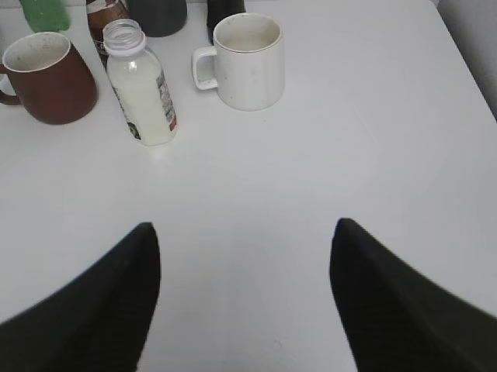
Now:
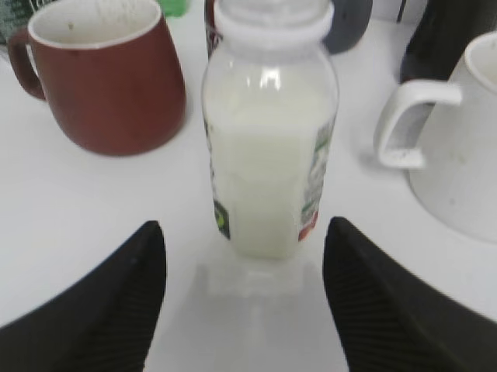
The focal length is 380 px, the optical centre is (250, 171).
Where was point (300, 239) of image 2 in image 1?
[171, 130]
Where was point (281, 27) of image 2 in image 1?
[129, 48]
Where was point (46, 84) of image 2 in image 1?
[21, 93]
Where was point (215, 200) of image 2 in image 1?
[128, 122]
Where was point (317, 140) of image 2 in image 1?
[157, 83]
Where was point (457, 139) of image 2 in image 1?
[222, 69]
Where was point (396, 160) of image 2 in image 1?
[205, 86]
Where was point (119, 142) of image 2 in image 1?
[69, 113]
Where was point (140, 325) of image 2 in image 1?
on the gripper
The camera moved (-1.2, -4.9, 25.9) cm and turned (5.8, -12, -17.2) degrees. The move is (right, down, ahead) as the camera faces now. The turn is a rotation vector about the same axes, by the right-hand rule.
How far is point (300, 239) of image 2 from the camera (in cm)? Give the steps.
Same point in image 1: (171, 130)
Lens distortion: small
Without the rotation = (171, 130) rotated by (-5.8, 12, 17.2) degrees = (260, 159)
Parallax in y = 159 - 239 = -80 px
Pixels from centre = 159 - 171 = -12 px
Depth = (focal length · move down - pixels from centre · move ahead) / parallax = (380 · (-4.9) - (-12) · 25.9) / (-80) = (-1862 - (-310.8)) / (-80) = -1551.2 / (-80) = 19.4 cm
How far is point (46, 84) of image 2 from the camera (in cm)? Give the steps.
Same point in image 1: (21, 93)
Lens distortion: small
Without the rotation = (21, 93) rotated by (-5.8, 12, 17.2) degrees = (144, 91)
Parallax in x = 144 - 46 = 98 px
Pixels from centre = 144 - 250 = -106 px
Depth = (focal length · move right - pixels from centre · move ahead) / parallax = (380 · (-1.2) - (-106) · 25.9) / 98 = (-456 - (-2745.4)) / 98 = 2289.4 / 98 = 23.4 cm
